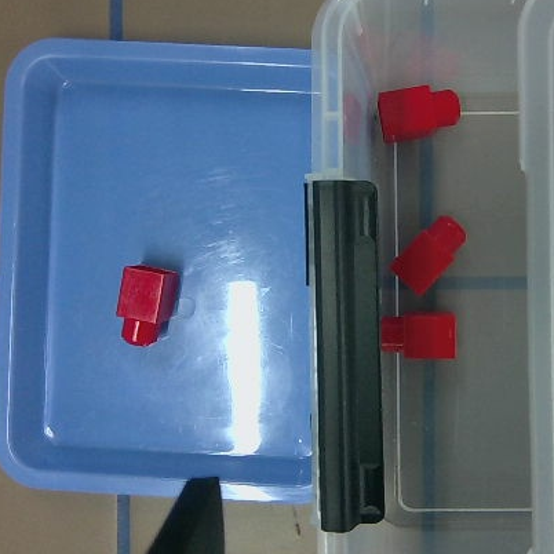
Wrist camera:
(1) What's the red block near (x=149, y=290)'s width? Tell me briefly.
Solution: The red block near (x=149, y=290): about 38 millimeters.
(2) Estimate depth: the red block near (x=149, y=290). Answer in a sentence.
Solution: It's roughly 460 millimeters from the lens.
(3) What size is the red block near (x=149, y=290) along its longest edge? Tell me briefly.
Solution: 57 millimeters, roughly.
